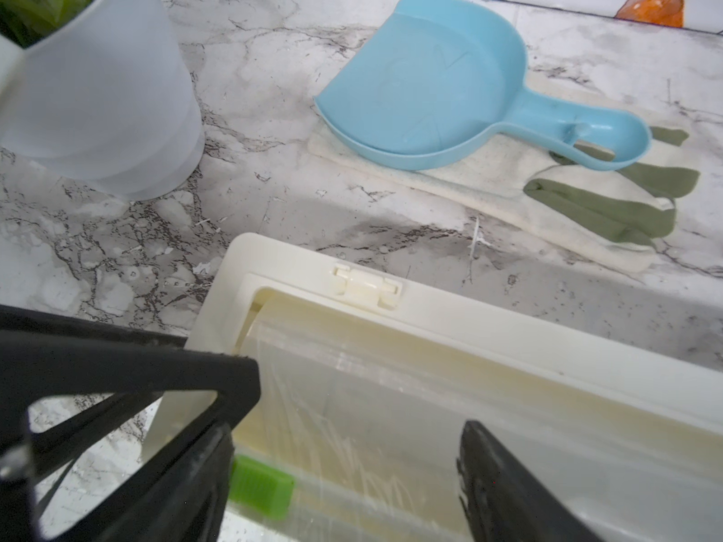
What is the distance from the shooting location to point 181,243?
20.9cm

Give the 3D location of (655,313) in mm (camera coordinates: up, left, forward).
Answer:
(-24, -178, 201)

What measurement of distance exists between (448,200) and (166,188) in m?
0.207

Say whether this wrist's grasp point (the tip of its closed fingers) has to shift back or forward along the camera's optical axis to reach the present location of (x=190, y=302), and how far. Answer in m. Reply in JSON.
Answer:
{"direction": "forward", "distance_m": 0.100}

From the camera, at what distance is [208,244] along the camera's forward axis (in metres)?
0.209

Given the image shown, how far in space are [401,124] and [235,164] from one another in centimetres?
13.2

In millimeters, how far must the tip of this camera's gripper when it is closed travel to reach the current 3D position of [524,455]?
66

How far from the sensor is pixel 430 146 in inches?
8.91

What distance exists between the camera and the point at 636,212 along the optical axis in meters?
0.210

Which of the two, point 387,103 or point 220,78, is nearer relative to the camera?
point 387,103

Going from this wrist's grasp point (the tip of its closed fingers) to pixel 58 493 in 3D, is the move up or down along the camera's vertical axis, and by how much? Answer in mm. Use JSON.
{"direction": "down", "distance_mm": 68}

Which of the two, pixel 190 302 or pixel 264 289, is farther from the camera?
pixel 190 302

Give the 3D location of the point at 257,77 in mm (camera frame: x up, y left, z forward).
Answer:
(159, 93, 260)

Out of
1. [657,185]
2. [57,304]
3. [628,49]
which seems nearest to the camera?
[57,304]

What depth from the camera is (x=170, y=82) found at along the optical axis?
0.561 feet

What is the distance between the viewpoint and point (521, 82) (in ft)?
0.692

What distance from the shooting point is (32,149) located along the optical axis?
0.145m

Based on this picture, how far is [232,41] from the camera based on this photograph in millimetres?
275

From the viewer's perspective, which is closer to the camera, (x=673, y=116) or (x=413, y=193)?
(x=413, y=193)

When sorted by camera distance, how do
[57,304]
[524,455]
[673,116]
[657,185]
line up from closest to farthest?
[524,455] → [57,304] → [657,185] → [673,116]

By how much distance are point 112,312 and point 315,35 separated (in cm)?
27.6

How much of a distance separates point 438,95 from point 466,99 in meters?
0.020

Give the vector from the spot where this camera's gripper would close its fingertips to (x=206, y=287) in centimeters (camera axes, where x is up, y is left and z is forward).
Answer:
(4.0, 9.9, 10.4)

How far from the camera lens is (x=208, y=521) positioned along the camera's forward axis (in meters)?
0.070

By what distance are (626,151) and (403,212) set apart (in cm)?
12.8

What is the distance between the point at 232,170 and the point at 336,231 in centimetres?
9.7

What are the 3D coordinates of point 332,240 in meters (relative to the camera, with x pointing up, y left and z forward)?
(0.020, 0.021, 0.212)
